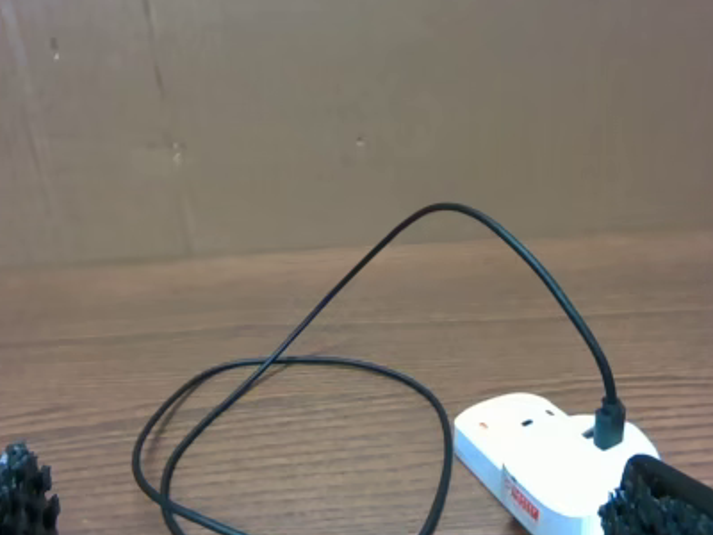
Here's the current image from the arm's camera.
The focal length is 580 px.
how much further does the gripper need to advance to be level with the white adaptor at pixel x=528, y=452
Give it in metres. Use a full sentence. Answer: The along-axis distance from the fingertips to the white adaptor at pixel x=528, y=452 works out to 0.138 metres.
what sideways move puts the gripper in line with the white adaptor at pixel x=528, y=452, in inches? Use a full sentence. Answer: The lateral offset of the white adaptor at pixel x=528, y=452 from the gripper fingertips is 3.4 inches right.
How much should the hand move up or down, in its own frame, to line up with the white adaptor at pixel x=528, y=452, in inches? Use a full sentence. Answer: The gripper's vertical error to the white adaptor at pixel x=528, y=452, expressed in its own frame, is 4.6 inches down.
